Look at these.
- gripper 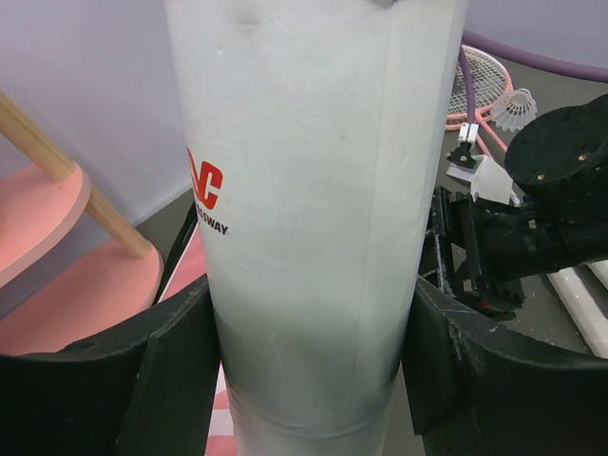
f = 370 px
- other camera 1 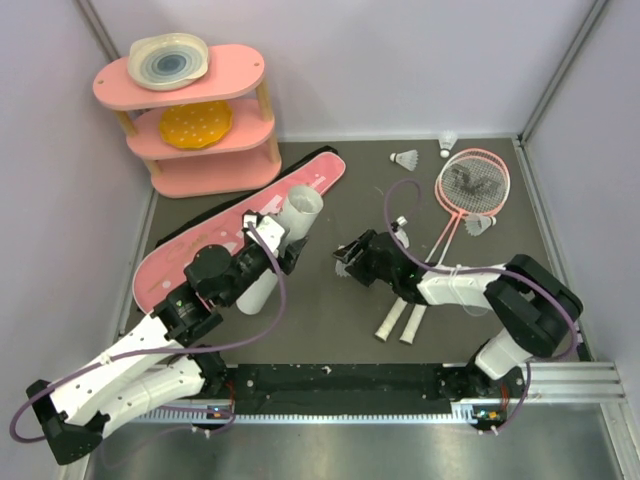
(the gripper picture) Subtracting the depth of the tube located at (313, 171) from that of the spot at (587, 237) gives 0.172 metres.
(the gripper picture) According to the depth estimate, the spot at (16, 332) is 0.531 metres from the camera.
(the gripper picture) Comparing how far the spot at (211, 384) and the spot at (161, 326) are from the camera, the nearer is the spot at (161, 326).
